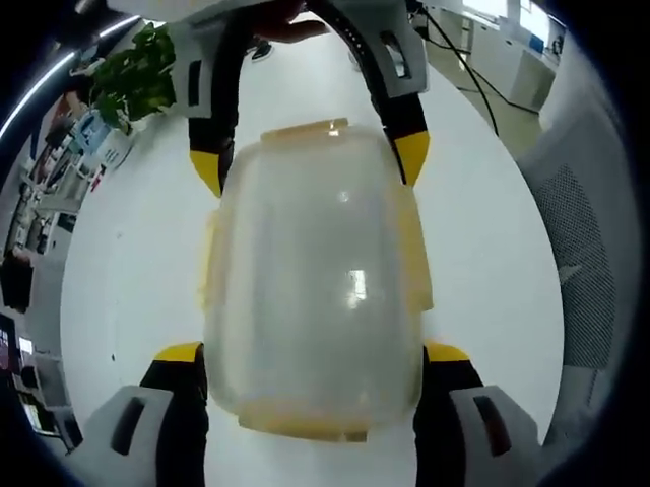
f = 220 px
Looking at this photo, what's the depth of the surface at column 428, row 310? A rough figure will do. approximately 0.14 m
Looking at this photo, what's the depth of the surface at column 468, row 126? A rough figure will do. approximately 0.20 m
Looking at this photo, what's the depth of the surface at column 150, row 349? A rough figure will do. approximately 0.17 m
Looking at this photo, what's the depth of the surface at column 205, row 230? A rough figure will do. approximately 0.21 m
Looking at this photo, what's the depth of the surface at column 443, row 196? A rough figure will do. approximately 0.17 m
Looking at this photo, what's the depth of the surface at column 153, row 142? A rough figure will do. approximately 0.35 m
